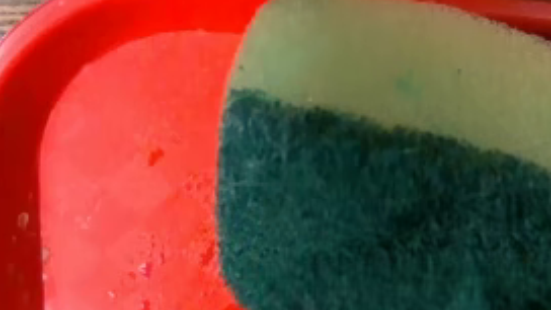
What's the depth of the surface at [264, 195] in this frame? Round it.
Around 0.08 m.
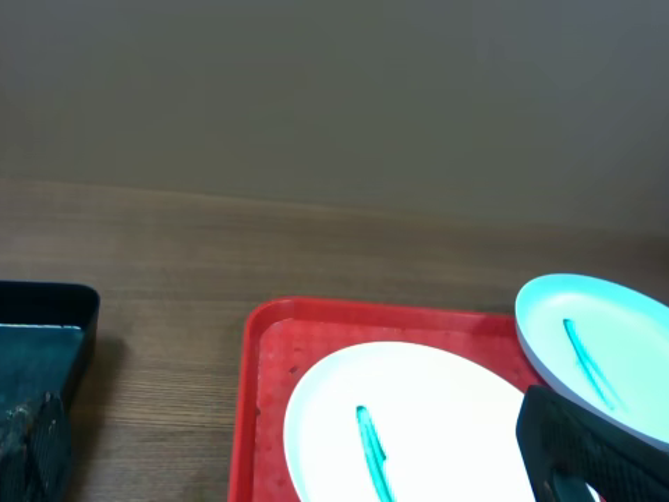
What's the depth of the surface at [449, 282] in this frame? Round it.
Around 0.51 m.
